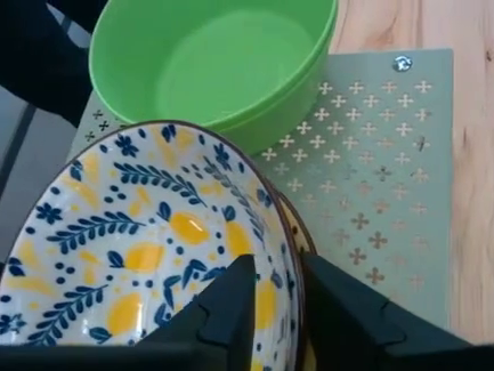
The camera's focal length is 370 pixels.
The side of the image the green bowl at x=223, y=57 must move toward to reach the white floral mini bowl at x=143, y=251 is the left.
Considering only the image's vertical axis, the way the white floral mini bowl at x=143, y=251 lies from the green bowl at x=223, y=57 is down.
